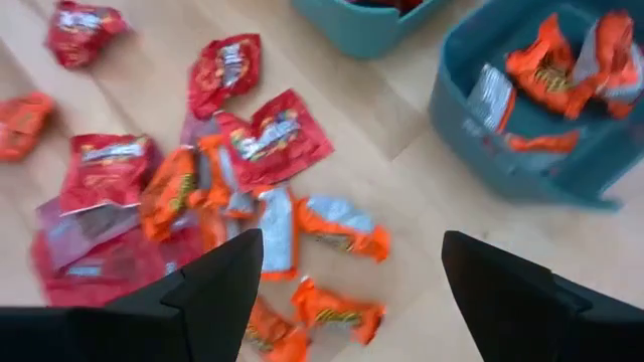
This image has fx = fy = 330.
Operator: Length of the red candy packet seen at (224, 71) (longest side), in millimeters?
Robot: 75
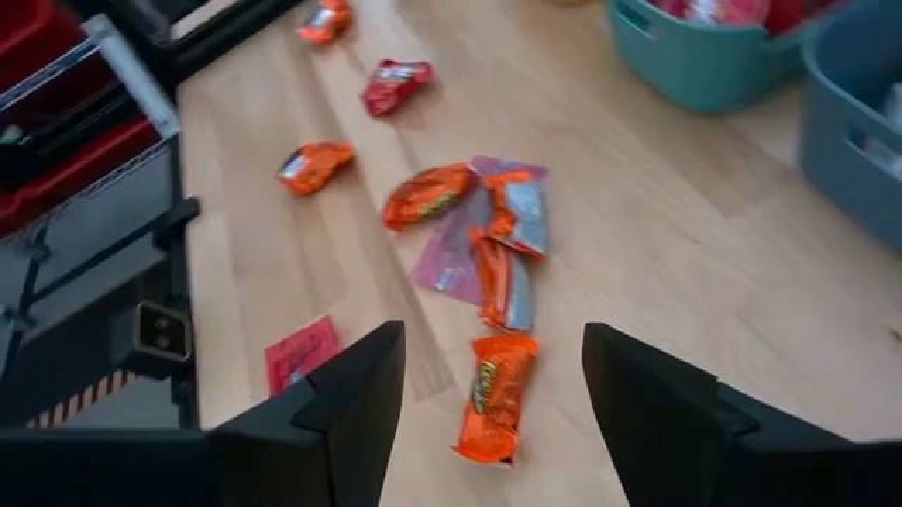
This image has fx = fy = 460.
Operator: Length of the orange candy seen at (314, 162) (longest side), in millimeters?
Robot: 57
